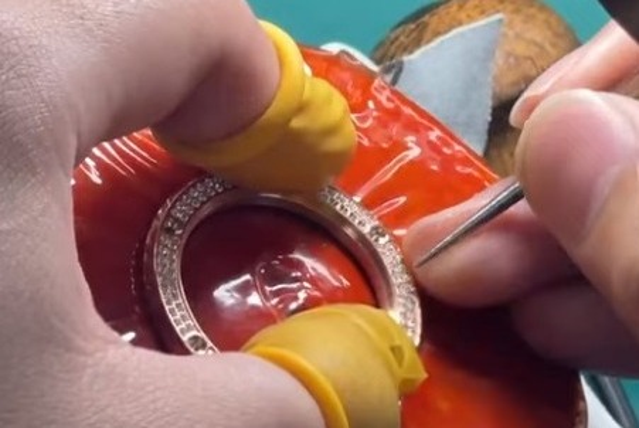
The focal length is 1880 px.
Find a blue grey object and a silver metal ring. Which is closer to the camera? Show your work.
Blue grey object: pixel (454, 78), depth: about 35.5 cm
Silver metal ring: pixel (315, 210), depth: about 26.7 cm
Comparison: 26.7 < 35.5
Closer to the camera: silver metal ring
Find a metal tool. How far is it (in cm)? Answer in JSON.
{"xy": [476, 220], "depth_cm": 26.8}
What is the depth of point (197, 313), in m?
0.248
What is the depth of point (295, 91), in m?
0.249
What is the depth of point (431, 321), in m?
0.269
